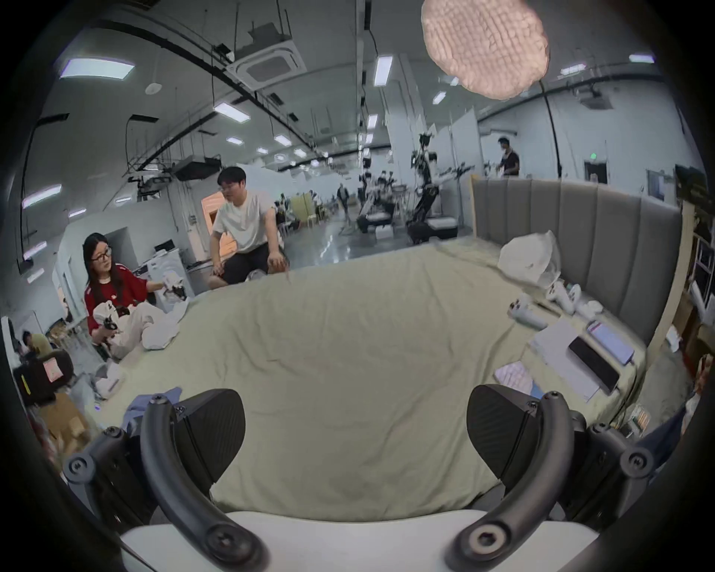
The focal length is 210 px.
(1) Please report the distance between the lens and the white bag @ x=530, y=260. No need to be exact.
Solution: about 58 cm
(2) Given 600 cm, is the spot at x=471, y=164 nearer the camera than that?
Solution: yes
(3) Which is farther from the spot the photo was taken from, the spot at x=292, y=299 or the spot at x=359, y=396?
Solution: the spot at x=292, y=299
